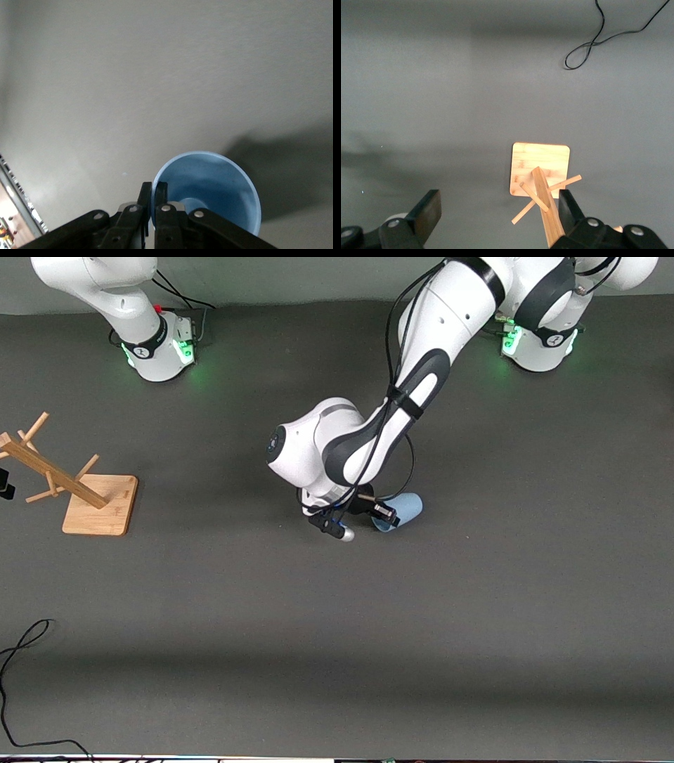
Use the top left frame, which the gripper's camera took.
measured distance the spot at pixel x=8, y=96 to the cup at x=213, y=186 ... 65.7 centimetres
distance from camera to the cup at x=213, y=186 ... 18.3 centimetres
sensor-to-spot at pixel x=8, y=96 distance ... 58.0 centimetres
